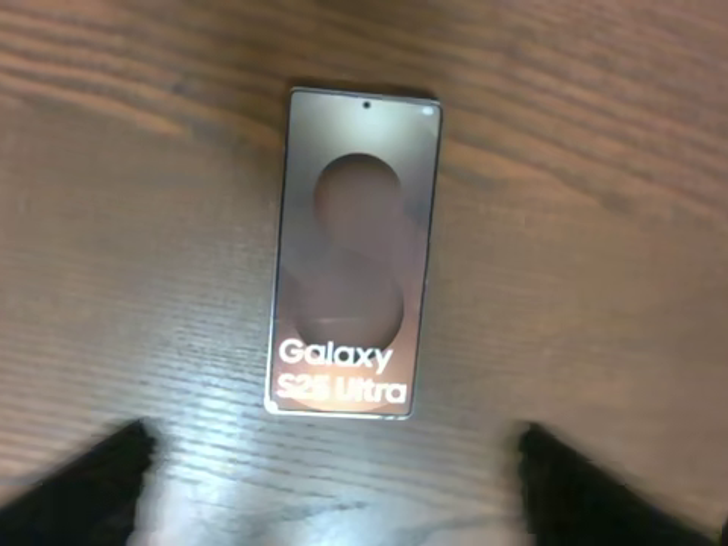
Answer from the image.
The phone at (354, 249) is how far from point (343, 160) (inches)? About 1.8 inches.
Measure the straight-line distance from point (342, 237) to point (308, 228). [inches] About 0.7 inches.
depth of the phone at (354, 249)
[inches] About 9.9 inches.
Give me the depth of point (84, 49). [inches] About 8.8 inches.
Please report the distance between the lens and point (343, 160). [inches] About 9.6 inches.
